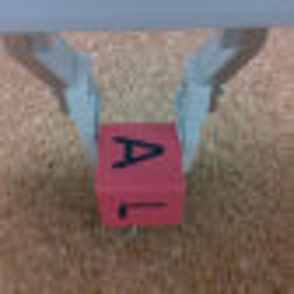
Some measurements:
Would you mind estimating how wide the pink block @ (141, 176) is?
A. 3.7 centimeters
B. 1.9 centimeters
A
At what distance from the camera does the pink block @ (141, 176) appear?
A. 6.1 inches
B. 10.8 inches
A
